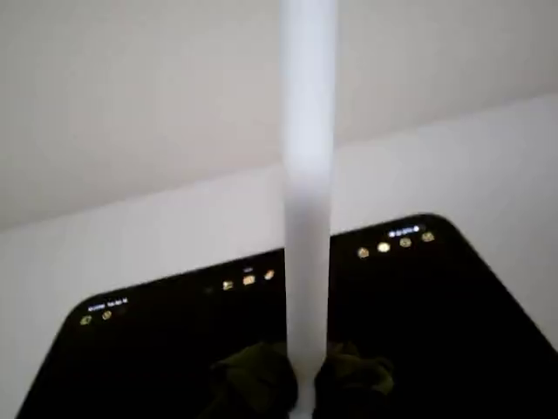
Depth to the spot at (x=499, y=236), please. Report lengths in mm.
115 mm
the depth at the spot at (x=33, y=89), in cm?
17.6 cm
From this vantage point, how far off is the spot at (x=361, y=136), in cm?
20.6 cm
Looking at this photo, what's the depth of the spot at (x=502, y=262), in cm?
10.7 cm
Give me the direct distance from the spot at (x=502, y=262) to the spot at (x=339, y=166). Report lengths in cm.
10.8 cm
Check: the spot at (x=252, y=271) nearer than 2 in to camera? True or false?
false
